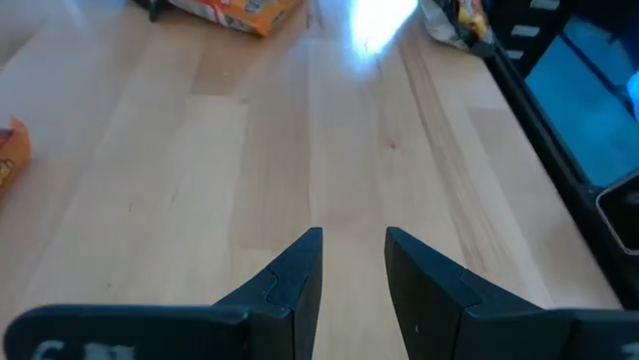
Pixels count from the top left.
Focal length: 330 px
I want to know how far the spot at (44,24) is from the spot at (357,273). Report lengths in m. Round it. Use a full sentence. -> The estimated distance from the spot at (357,273) to the spot at (44,24) is 0.34 metres.
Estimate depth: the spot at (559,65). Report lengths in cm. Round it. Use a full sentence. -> The spot at (559,65) has a depth from the camera of 194 centimetres.
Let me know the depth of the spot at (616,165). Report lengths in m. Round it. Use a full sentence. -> The spot at (616,165) sits 1.44 metres from the camera.
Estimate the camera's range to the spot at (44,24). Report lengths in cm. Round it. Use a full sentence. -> From where the picture was taken, the spot at (44,24) is about 29 centimetres away.
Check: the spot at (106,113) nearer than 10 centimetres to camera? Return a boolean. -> False
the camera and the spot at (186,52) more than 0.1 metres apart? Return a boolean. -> True
